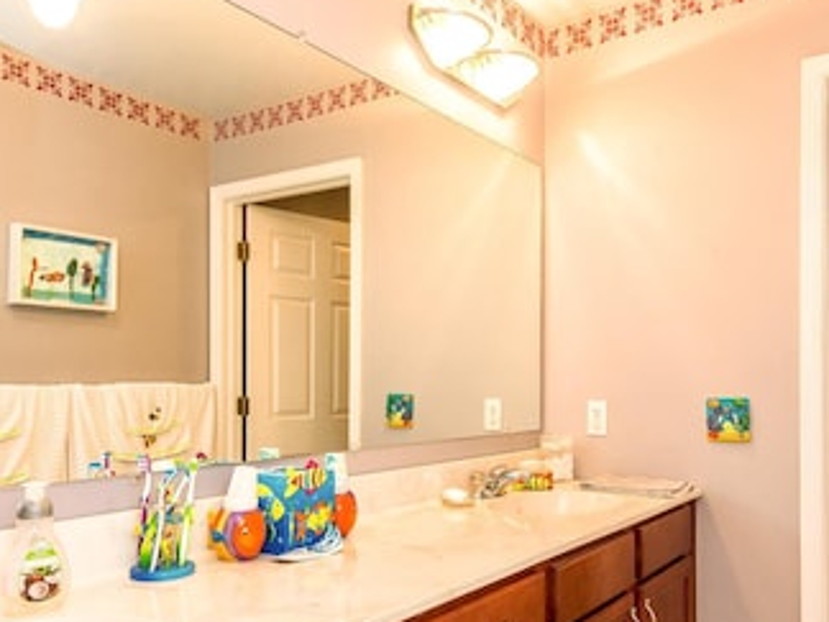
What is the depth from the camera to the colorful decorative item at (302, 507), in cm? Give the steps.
Edge pixels: (298, 464), (298, 551)
Actual span parallel to the image plane ~ 16.8 cm
Apparent span = 551 - 464 = 87 px
Focal length ~ 720 px
Distance from the camera = focal length * actual span / apparent span = 720 * 16.8 / 87 = 139.0 cm
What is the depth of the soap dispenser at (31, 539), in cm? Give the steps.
Edge pixels: (35, 480), (35, 613)
Actual span parallel to the image plane ~ 19.0 cm
Apparent span = 613 - 480 = 133 px
Distance from the camera = focal length * actual span / apparent span = 720 * 19.0 / 133 = 102.9 cm
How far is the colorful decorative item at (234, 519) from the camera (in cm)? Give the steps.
Edge pixels: (240, 465), (240, 562)
Actual span parallel to the image plane ~ 17.5 cm
Apparent span = 562 - 465 = 97 px
Distance from the camera = focal length * actual span / apparent span = 720 * 17.5 / 97 = 129.9 cm
